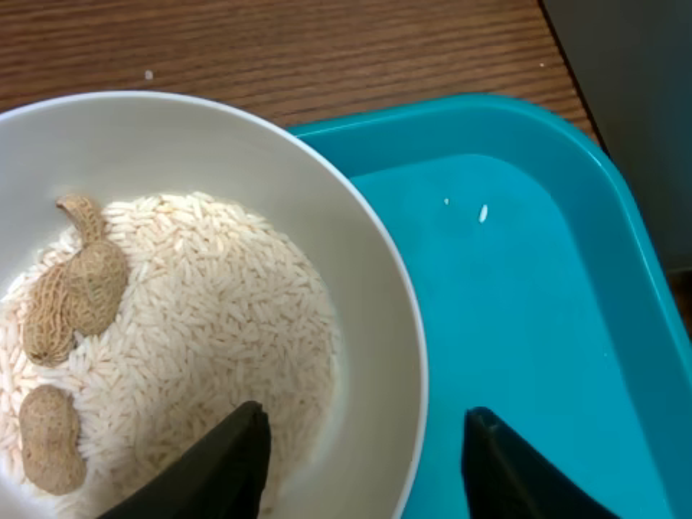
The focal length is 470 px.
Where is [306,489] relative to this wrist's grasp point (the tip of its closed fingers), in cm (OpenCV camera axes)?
(-1.4, 2.5, 2.6)

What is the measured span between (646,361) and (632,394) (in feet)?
0.040

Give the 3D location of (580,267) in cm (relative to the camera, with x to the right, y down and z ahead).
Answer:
(7.8, 0.3, 15.2)

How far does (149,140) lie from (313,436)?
0.086 metres

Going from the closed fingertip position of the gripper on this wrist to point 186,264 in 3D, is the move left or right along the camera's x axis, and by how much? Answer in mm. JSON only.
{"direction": "left", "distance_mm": 47}

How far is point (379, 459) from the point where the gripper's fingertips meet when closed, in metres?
0.016

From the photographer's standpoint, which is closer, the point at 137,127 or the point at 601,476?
the point at 137,127

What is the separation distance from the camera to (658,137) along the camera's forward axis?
0.469ft

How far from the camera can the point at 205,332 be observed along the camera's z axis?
0.130 metres

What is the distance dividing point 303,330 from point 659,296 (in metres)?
0.108

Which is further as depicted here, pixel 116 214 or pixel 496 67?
pixel 496 67

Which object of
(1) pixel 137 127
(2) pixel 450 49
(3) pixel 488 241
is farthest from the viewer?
(2) pixel 450 49

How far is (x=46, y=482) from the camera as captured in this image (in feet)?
0.393

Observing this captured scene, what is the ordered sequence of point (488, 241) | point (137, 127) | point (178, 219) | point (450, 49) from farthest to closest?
point (450, 49), point (488, 241), point (178, 219), point (137, 127)

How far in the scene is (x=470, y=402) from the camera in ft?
0.466

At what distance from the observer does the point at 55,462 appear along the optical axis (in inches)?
4.77

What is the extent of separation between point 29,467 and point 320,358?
77 millimetres

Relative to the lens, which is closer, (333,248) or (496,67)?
(333,248)

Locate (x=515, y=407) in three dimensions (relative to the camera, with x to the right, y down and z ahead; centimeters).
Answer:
(5.3, 4.6, 14.2)

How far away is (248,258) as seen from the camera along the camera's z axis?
0.133m

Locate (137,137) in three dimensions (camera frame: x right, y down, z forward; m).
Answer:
(-0.050, -0.029, 0.115)

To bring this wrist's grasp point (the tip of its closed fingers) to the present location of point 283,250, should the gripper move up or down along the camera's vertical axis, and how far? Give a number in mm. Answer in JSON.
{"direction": "up", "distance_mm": 37}

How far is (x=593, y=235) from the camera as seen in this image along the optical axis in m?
0.149

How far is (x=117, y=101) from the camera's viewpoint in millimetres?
105

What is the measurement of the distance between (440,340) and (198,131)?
0.300 ft

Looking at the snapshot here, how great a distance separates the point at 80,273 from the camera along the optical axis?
12.8 centimetres

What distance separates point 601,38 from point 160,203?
15.2cm
